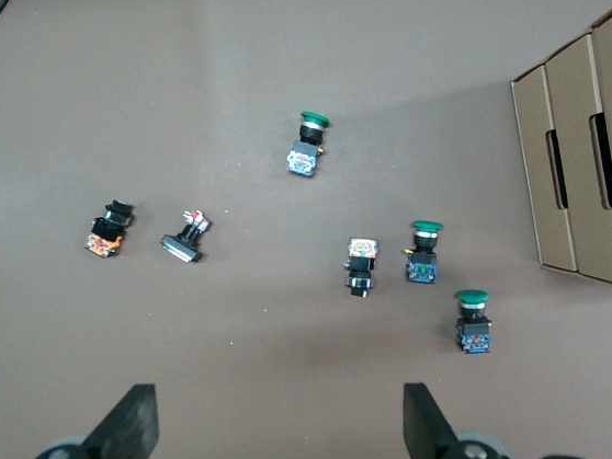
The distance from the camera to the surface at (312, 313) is 23 inches.
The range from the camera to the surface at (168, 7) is 23 inches.
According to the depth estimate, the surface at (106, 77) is 23 inches from the camera.
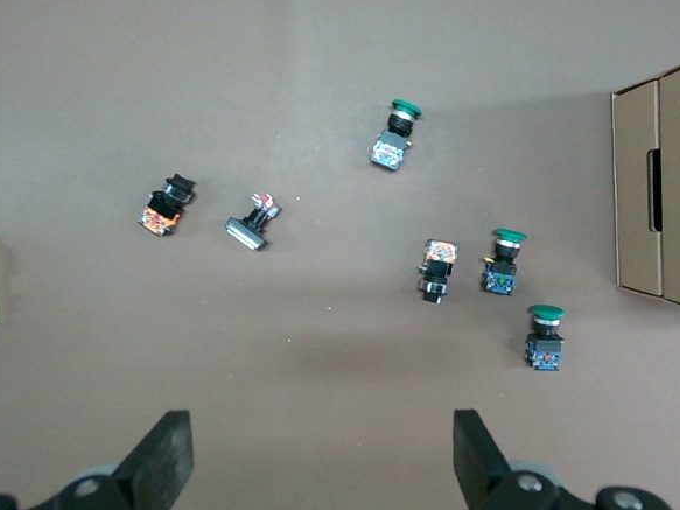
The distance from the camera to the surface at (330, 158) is 22 inches.
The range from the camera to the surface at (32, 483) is 24 inches.
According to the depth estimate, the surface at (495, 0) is 21 inches from the camera.
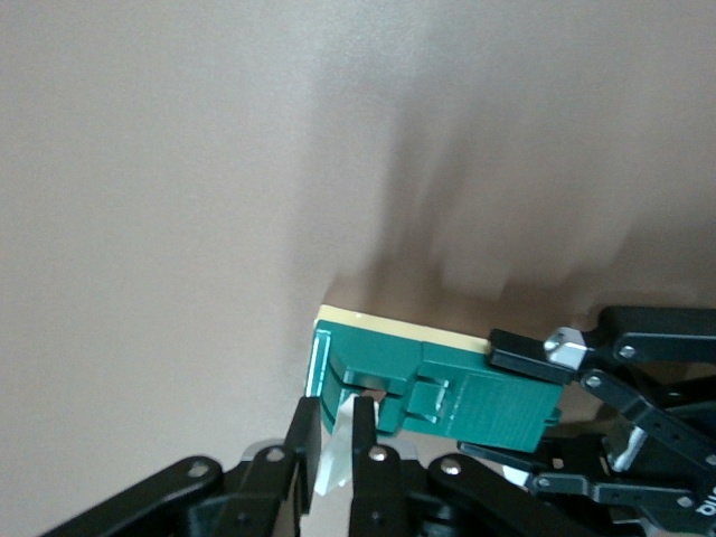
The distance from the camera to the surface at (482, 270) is 8 inches.
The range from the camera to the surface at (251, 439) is 10 inches.
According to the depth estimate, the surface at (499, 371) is 8 inches from the camera.
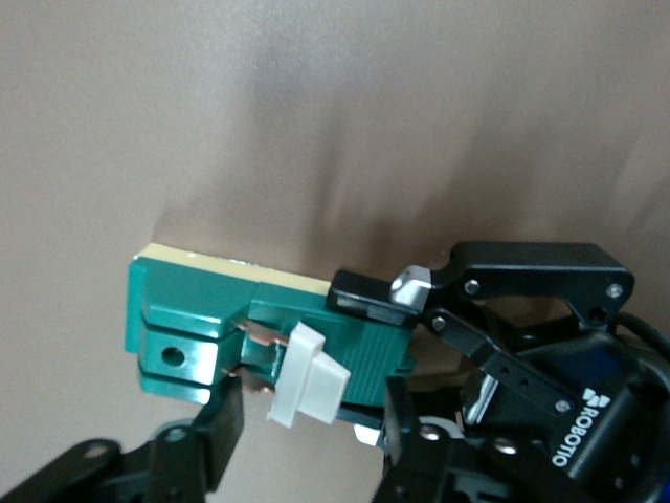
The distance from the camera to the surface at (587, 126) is 6 inches.
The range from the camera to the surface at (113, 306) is 8 inches.
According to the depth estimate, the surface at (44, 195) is 7 inches from the camera.
